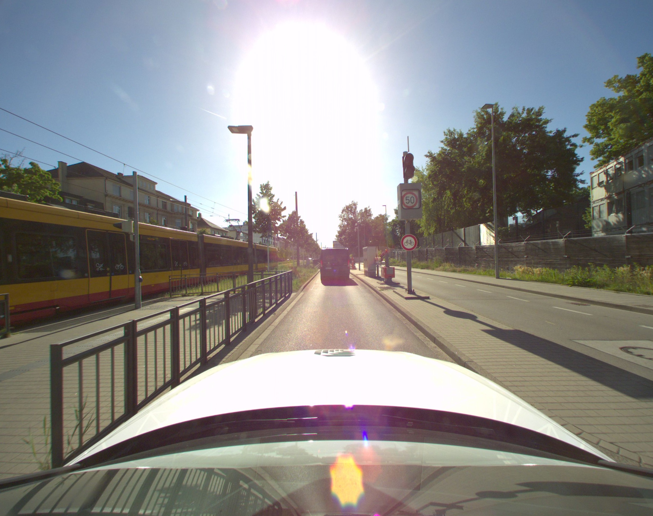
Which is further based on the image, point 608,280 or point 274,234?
point 274,234

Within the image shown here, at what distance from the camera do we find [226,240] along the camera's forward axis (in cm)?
1869

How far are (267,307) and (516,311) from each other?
6.70 metres

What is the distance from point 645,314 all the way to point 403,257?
32683mm

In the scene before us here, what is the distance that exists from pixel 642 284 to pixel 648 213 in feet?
46.1

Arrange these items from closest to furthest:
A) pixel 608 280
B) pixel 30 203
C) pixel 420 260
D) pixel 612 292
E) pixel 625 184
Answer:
pixel 30 203 → pixel 612 292 → pixel 608 280 → pixel 625 184 → pixel 420 260

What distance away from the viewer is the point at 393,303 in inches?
293

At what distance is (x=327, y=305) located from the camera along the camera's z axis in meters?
7.62

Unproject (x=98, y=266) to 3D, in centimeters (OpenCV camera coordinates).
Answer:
(-781, 32, 819)

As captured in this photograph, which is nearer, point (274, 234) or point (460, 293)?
point (460, 293)

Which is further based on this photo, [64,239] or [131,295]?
[131,295]

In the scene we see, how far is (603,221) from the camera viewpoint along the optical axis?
21823 millimetres

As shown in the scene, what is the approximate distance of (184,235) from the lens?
523 inches

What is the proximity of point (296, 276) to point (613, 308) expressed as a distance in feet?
43.5

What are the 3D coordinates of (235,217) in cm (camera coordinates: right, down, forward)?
(-882, -356, 2250)

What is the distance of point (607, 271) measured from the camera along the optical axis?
992 cm

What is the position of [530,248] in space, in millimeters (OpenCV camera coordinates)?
(11601, -466, 14199)

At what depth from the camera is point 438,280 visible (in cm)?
1488

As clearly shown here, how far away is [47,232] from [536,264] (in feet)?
68.0

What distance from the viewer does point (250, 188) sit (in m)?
5.81

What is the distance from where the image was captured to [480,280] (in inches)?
539

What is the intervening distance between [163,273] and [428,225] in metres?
47.8

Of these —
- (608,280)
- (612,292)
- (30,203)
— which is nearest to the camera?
(30,203)
